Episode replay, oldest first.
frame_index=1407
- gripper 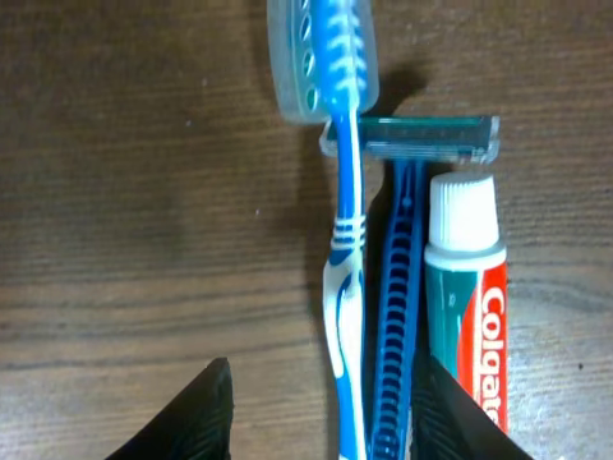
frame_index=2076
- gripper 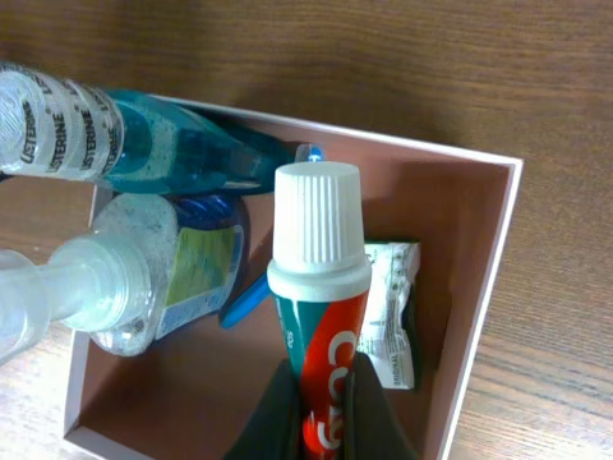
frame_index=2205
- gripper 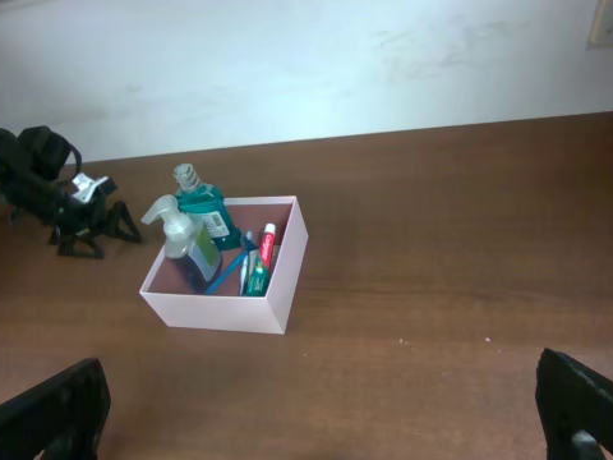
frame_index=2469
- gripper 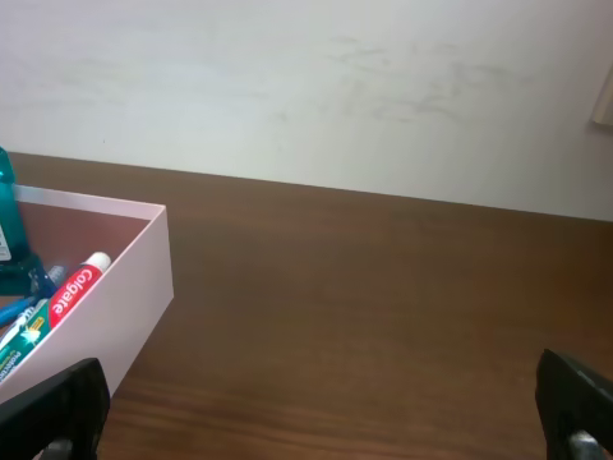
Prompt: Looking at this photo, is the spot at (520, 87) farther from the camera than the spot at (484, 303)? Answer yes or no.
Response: Yes

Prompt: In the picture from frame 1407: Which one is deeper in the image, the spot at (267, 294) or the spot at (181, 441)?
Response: Between the spot at (181, 441) and the spot at (267, 294), the object deeper in the scene is the spot at (267, 294).

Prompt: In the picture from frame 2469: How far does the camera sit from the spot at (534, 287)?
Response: The camera sees the spot at (534, 287) at a depth of 17.6 inches.

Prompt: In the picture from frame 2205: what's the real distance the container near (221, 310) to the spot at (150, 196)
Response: In the real scene, the container near (221, 310) and the spot at (150, 196) are separated by 16.8 inches, point to point.

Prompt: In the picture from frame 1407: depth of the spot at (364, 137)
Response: The spot at (364, 137) has a depth from the camera of 4.2 inches.

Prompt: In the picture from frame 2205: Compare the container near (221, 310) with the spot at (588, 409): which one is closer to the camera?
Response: Of the spot at (588, 409) and the container near (221, 310), the one nearer the lens is the spot at (588, 409).

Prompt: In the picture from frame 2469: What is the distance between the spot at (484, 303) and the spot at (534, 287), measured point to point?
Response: The spot at (484, 303) and the spot at (534, 287) are 3.1 inches apart.

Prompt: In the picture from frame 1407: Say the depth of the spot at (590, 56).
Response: In camera coordinates, the spot at (590, 56) has a depth of 4.7 inches.

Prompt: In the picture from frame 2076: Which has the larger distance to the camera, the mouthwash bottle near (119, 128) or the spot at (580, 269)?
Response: Of the mouthwash bottle near (119, 128) and the spot at (580, 269), the one with the larger depth is the spot at (580, 269).

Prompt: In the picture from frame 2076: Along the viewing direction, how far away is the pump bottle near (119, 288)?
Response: The pump bottle near (119, 288) has a depth from the camera of 6.9 inches.

